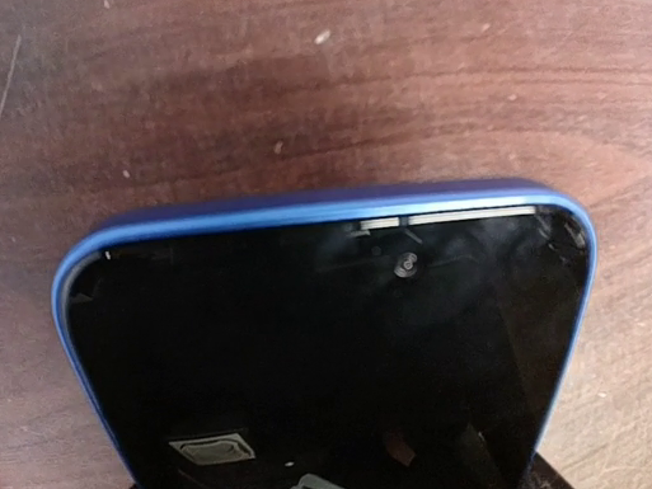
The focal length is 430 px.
lens-to-surface at [60, 238] distance	0.091 meters
spatial distance the surface at [620, 482] to the surface at [224, 93]	0.184 meters
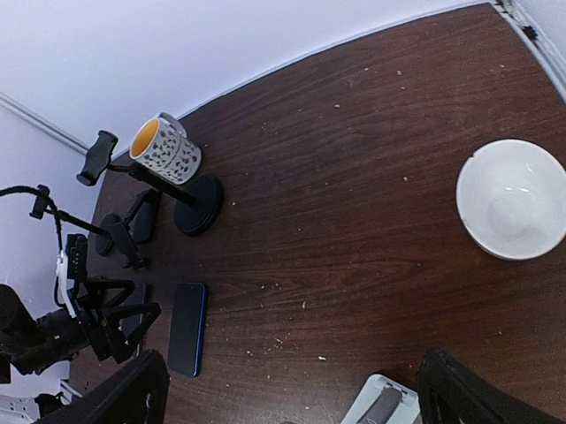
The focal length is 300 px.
lens-to-surface at [487, 193] distance	0.249 meters
spatial distance the surface at [376, 205] to the surface at [487, 193]	0.137 meters
